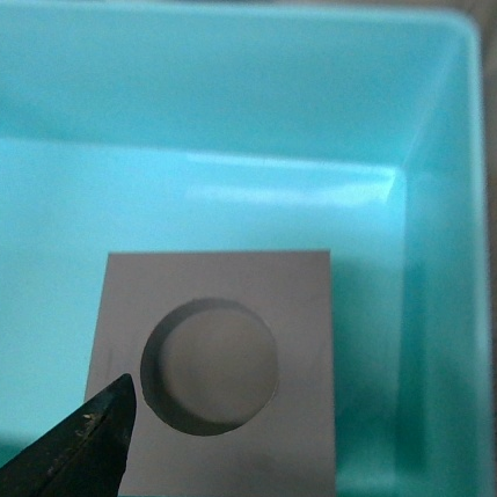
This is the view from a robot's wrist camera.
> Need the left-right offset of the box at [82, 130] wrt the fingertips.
Left: 134 millimeters
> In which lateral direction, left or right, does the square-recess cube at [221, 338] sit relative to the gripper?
Left
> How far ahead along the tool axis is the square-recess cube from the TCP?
69 millimeters
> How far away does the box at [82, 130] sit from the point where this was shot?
291 millimeters
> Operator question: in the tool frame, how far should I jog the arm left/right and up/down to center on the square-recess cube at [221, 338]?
Left: 31 millimeters, down: 39 millimeters
